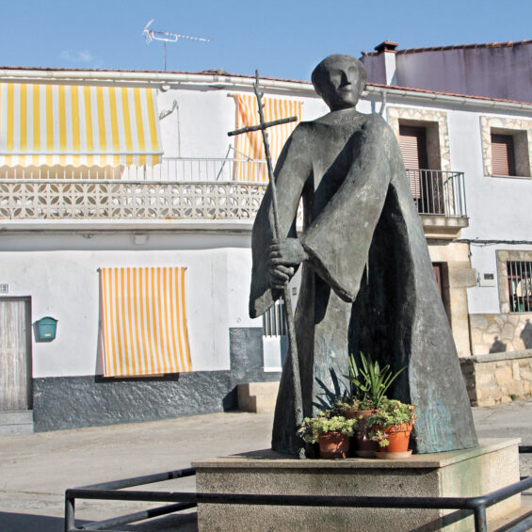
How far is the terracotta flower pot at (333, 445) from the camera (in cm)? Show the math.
Edges: (318, 445), (349, 445)
Actual size ≈ 13.8 cm
Apparent size = 349 − 318 = 31 px
Focal length ≈ 900 px
Depth = focal length × actual size ÷ apparent size = 900 × 13.8 ÷ 31 = 400.6 cm
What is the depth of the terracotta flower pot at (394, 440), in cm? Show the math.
Edges: (401, 423), (401, 458)
Actual size ≈ 14.8 cm
Apparent size = 458 − 423 = 35 px
Depth = focal length × actual size ÷ apparent size = 900 × 14.8 ÷ 35 = 380.6 cm
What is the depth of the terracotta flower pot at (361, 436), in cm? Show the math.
Edges: (358, 409), (364, 458)
Actual size ≈ 21.4 cm
Apparent size = √((364 − 358)² + (458 − 409)²) = 49 px
Depth = focal length × actual size ÷ apparent size = 900 × 21.4 ÷ 49 = 393.1 cm
